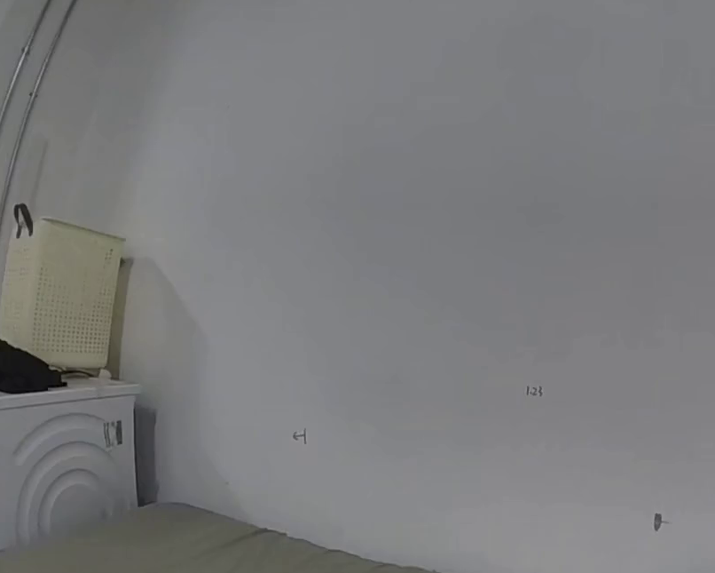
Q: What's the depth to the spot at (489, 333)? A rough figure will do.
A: 119 cm
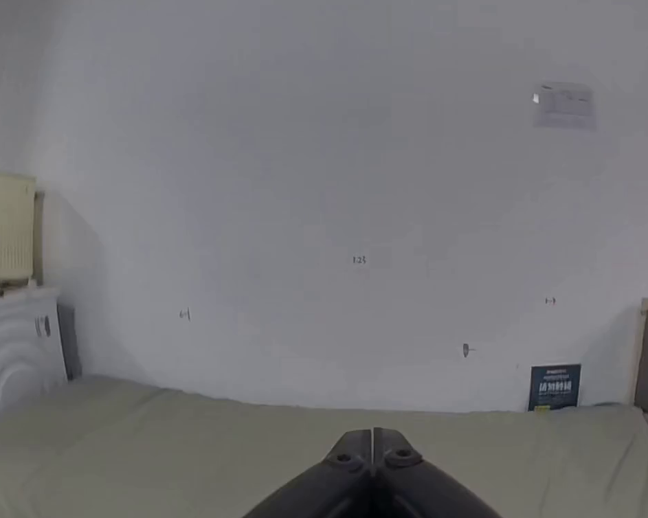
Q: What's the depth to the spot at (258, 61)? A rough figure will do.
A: 127 cm
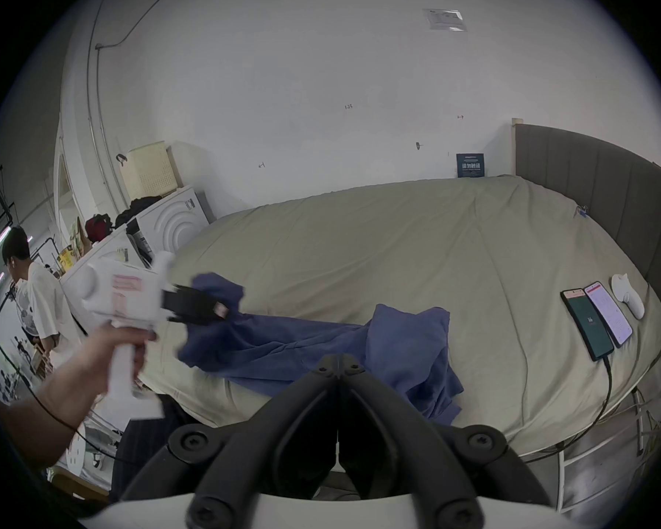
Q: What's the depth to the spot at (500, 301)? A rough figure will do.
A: 29 cm
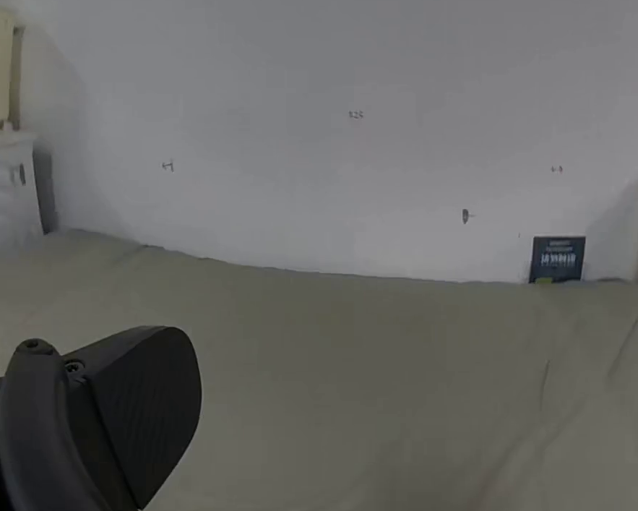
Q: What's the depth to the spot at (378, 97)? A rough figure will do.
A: 109 cm
